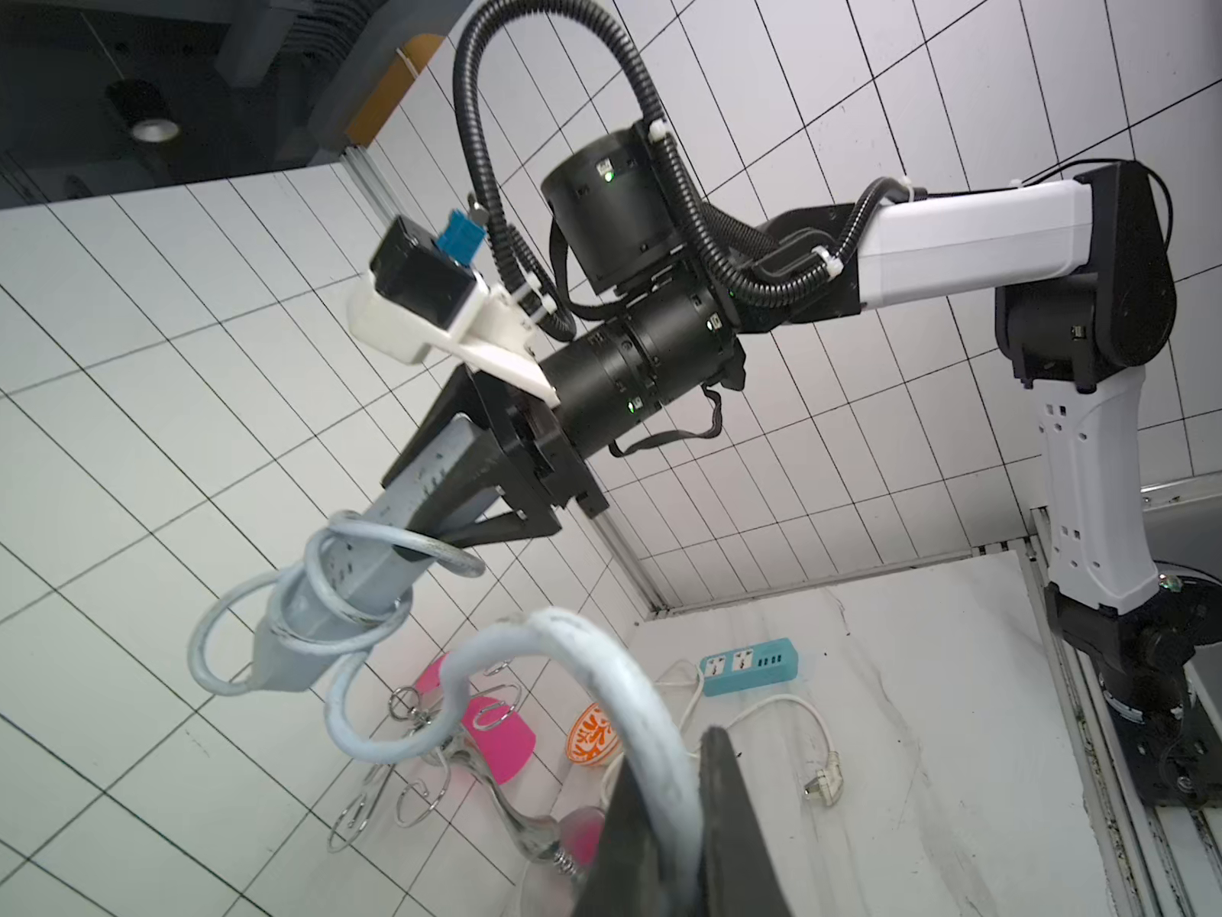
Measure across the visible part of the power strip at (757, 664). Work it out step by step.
Actual size ~ 14.0 cm
Edge pixels: (704, 676), (797, 656)
Apparent size = sqrt((797 - 704)**2 + (676 - 656)**2) = 95 px
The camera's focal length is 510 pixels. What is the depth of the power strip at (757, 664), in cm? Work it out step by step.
Depth = focal length * actual size / apparent size = 510 * 14.0 / 95 = 75.2 cm
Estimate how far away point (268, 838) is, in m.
0.536
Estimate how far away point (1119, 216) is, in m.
0.335
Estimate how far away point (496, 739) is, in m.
0.684
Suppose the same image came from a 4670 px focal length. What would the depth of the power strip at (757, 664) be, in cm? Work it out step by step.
Depth = focal length * actual size / apparent size = 4670 * 14.0 / 95 = 688.2 cm
